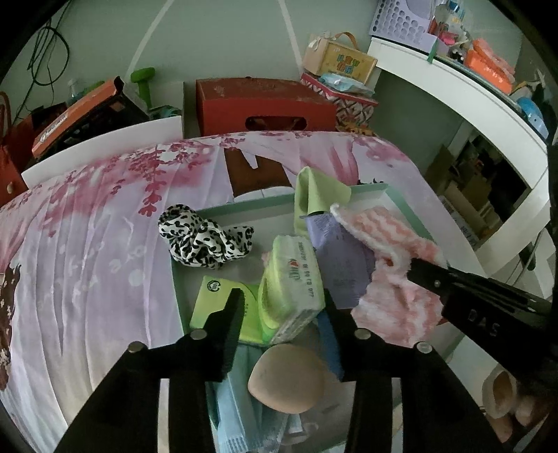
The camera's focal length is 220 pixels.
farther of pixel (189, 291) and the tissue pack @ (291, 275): pixel (189, 291)
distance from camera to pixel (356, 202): 28 cm
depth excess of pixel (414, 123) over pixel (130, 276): 73 cm
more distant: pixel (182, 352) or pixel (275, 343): pixel (275, 343)
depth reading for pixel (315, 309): 10 cm
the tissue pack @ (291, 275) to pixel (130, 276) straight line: 17 cm
